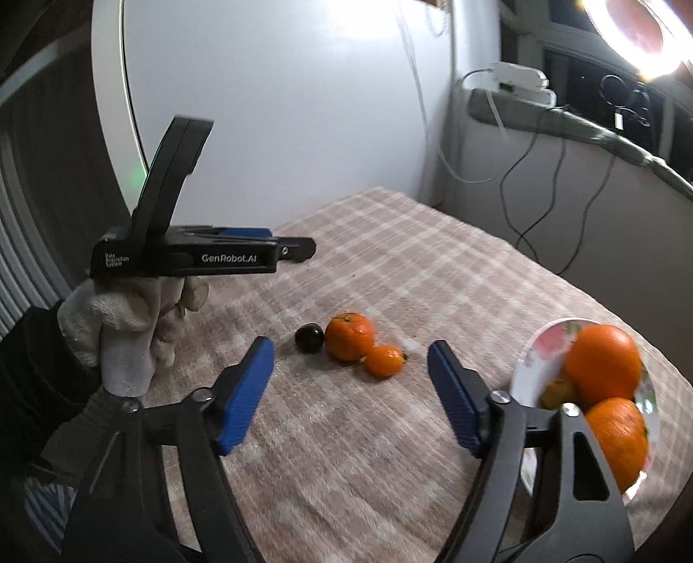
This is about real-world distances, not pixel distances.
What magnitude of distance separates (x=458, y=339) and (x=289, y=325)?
15.2cm

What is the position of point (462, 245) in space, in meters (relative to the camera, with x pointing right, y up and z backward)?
(0.145, 0.035, -0.314)

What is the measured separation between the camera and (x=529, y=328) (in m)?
0.211

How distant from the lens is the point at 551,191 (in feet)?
1.341

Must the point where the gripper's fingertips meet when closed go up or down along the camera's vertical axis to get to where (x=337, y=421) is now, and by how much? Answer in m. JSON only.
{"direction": "down", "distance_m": 0.067}

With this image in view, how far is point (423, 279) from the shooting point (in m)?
0.275

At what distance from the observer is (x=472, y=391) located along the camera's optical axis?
7.4cm

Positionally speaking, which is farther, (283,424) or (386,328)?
(386,328)

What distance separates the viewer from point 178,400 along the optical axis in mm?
172

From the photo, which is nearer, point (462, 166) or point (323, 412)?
point (323, 412)

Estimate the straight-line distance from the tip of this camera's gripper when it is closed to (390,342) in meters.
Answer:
0.099

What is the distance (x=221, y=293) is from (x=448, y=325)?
0.779 feet

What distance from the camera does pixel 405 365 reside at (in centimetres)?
20.0

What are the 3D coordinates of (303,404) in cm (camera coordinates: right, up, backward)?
(-3.2, -9.6, -17.7)

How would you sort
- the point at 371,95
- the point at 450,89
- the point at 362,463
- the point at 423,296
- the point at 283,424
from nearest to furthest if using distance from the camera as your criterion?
the point at 362,463 < the point at 283,424 < the point at 423,296 < the point at 371,95 < the point at 450,89

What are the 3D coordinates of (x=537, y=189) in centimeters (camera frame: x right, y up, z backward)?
(39.5, 17.5, -43.3)

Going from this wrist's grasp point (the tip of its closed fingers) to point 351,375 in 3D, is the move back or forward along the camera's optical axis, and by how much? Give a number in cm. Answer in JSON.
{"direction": "forward", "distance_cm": 6.6}

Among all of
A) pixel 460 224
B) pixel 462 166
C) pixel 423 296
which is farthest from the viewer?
pixel 462 166

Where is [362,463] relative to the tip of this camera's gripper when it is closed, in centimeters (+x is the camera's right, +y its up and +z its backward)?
(0.8, -8.6, -1.2)

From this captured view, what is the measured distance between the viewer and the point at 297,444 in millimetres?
152

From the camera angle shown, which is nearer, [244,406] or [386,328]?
[244,406]

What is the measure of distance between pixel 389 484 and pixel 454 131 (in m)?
0.675

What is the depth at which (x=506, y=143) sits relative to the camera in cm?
44.7

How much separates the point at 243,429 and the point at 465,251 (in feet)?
0.998

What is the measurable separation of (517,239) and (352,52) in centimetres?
51.3

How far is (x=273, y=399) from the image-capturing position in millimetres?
179

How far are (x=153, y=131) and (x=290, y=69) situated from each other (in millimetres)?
197
